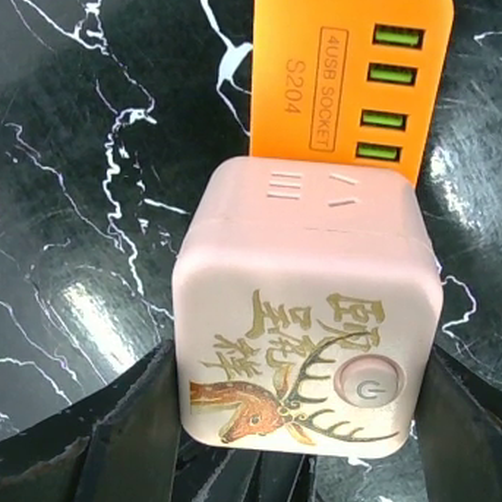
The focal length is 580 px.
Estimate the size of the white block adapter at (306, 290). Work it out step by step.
True span ≈ 7.4 cm
Endpoints: (294, 451), (317, 163)
Span in pixels = sqrt((317 - 294)^2 + (451 - 163)^2) = 289 px
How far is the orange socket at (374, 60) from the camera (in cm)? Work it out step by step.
True span ≈ 5.2 cm
Endpoints: (253, 39), (441, 72)
Span in pixels = sqrt((441 - 253)^2 + (72 - 39)^2) = 191 px
Depth = focal length * true span / span in pixels = 580 * 5.2 / 191 = 15.8 cm
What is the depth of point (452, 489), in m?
0.113
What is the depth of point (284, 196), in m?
0.140
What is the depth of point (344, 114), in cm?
16.4
